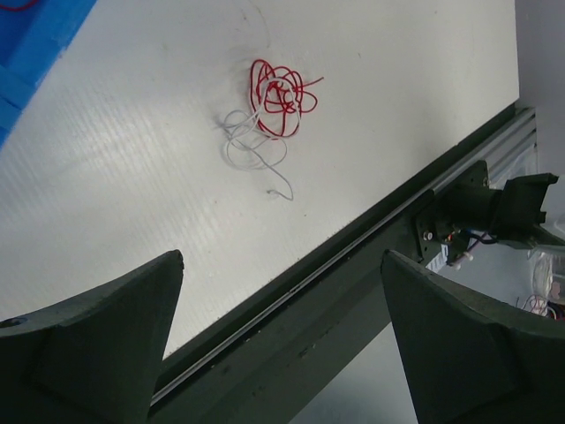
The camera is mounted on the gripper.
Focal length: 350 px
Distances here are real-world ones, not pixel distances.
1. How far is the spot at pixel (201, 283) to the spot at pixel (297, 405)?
200 millimetres
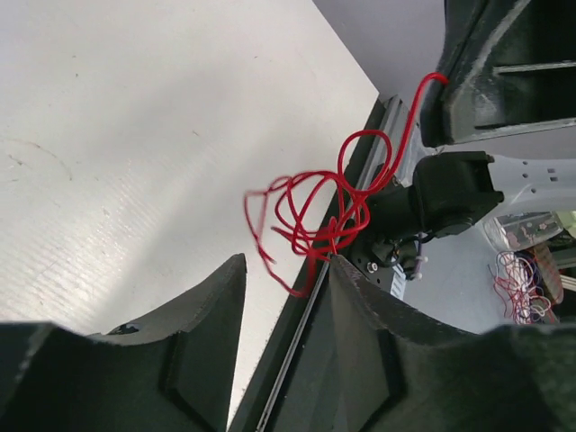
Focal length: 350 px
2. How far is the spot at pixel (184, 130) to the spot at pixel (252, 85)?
120 millimetres
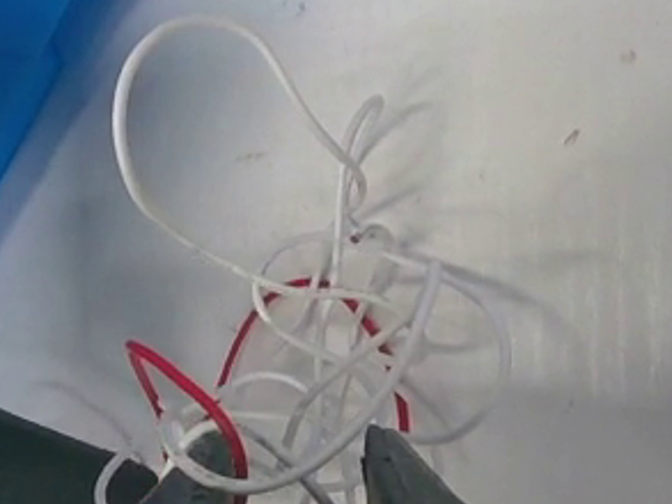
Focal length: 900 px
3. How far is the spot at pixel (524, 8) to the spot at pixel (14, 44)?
136 millimetres
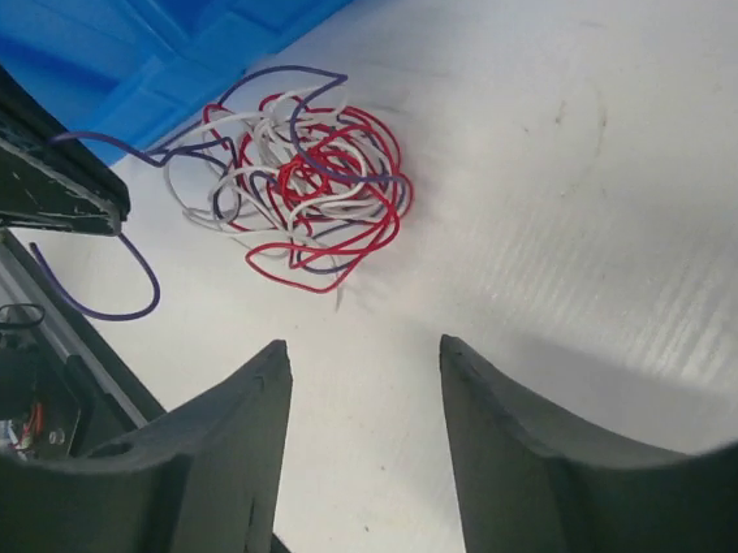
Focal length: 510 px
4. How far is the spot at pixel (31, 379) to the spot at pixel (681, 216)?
484 millimetres
